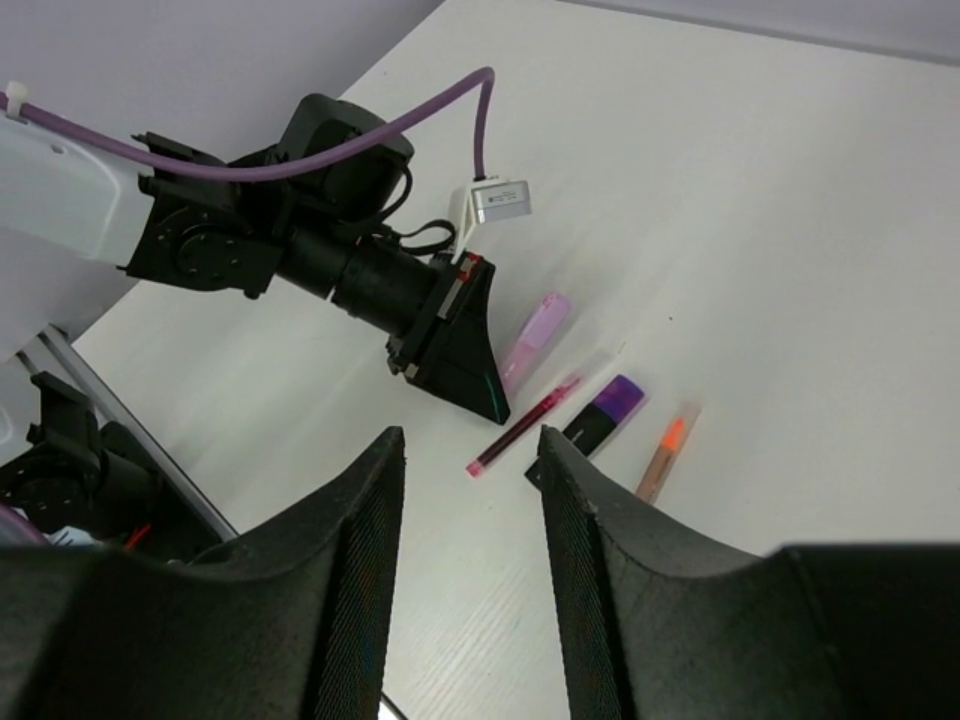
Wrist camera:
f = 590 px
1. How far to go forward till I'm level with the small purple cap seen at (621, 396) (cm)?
Around 17.8 cm to go.
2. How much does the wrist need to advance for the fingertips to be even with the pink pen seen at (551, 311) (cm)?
26.8 cm from the fingertips.
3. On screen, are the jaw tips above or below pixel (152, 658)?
In the picture, the jaw tips are above pixel (152, 658).
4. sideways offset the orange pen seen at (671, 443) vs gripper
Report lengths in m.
That's 0.138 m to the right.
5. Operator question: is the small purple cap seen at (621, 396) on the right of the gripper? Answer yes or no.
yes
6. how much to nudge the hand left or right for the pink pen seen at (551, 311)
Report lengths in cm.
Roughly 6.6 cm to the right for the pink pen seen at (551, 311).
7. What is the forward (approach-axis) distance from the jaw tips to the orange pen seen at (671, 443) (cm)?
14.0 cm along the approach axis.
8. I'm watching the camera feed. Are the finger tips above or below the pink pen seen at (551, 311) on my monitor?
In the image, the finger tips are below the pink pen seen at (551, 311).
